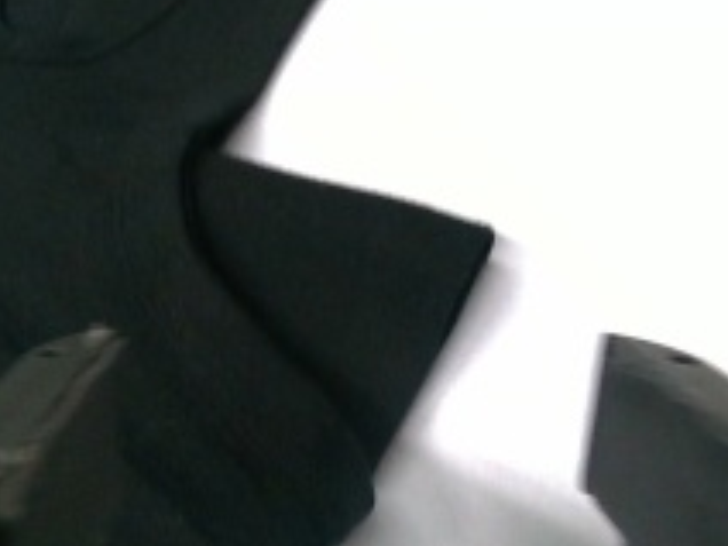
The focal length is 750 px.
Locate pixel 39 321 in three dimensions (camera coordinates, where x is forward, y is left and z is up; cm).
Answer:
(18.2, 8.3, -1.2)

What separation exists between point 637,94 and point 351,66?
0.231 ft

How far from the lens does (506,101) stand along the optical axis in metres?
0.177

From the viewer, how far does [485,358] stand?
14.7 centimetres

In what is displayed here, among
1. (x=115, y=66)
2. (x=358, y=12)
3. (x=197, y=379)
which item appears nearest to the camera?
(x=197, y=379)

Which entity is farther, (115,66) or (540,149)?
(115,66)

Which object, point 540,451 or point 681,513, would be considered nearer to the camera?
point 681,513

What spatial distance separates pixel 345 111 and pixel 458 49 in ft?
0.102

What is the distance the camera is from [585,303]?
14.6 cm

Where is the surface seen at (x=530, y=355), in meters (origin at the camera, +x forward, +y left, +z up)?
(0.144, -0.031, -0.016)

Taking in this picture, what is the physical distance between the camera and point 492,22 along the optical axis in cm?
19.1

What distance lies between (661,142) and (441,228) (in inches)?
1.82

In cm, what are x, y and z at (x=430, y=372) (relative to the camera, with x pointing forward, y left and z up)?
(14.8, -1.3, -2.0)

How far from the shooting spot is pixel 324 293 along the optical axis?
0.532ft

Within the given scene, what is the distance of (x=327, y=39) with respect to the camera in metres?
0.207

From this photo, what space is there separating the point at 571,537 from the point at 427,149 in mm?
91

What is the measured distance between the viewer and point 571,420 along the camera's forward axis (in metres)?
0.136

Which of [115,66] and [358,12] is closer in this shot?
[358,12]

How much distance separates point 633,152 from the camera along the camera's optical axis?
16.0 cm

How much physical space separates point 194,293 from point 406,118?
0.066 m

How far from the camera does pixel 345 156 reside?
18.4 centimetres

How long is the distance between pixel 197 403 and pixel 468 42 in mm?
109

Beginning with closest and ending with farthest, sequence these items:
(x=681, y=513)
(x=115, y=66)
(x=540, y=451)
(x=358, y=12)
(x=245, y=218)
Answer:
(x=681, y=513), (x=540, y=451), (x=245, y=218), (x=358, y=12), (x=115, y=66)
